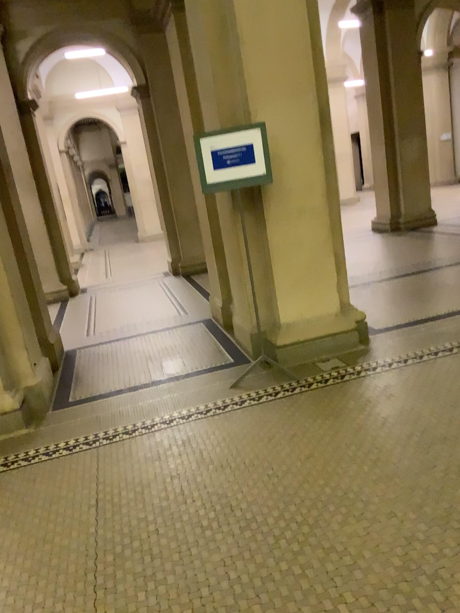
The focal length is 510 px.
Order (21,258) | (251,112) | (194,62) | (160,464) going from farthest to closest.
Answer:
(21,258) > (194,62) > (251,112) > (160,464)

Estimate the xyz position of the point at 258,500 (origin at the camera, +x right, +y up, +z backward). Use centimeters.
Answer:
(14, -93, -236)

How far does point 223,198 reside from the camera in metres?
3.87

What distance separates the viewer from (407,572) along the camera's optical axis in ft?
5.99

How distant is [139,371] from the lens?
14.1 ft

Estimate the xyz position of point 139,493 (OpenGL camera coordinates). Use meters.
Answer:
(-0.46, -0.98, -2.57)

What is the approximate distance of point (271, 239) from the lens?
3877 mm

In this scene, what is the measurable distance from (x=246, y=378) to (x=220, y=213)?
131 cm

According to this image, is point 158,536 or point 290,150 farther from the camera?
point 290,150

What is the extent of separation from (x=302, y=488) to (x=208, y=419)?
101cm

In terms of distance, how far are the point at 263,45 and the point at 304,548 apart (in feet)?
10.5

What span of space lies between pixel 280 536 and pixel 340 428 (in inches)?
36.0

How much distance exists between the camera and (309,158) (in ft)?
12.5

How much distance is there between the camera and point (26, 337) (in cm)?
390

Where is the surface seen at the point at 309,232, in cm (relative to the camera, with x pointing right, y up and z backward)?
(62, 52, -393)

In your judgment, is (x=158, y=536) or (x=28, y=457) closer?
(x=158, y=536)

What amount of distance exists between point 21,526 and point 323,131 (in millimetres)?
3282

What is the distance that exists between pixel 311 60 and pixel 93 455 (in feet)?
10.5

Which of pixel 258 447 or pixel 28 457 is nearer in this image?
pixel 258 447

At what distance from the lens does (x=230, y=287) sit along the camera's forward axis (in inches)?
177

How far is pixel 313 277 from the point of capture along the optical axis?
404 cm

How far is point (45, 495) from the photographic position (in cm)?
269

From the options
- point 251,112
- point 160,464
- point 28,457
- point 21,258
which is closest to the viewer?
point 160,464
